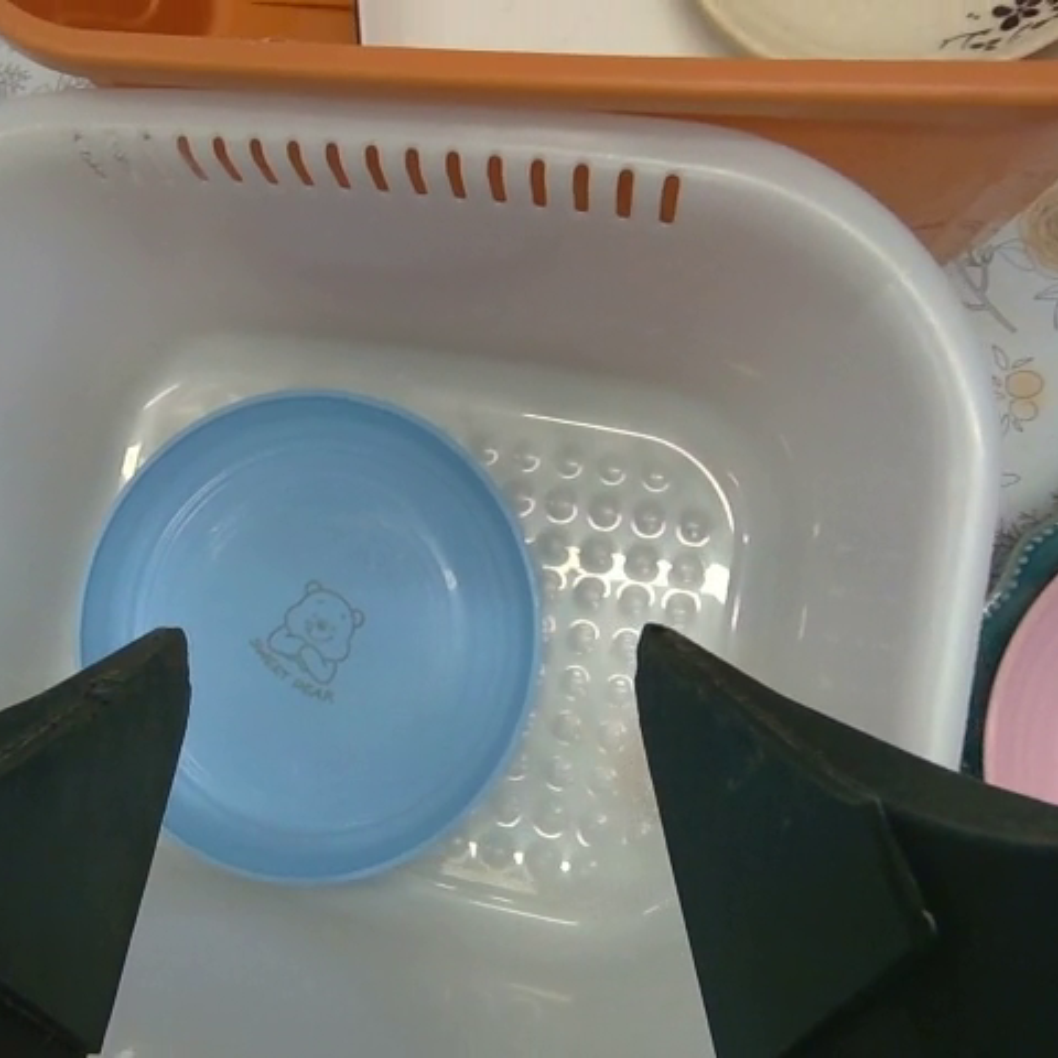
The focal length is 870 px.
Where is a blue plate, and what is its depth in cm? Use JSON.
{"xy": [333, 552], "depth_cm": 37.3}
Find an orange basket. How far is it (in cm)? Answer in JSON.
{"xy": [955, 144], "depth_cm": 21.6}
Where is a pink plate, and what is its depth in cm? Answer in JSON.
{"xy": [1052, 748], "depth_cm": 28.8}
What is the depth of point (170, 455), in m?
0.372
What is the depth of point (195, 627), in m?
0.384
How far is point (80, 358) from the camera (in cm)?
35.7
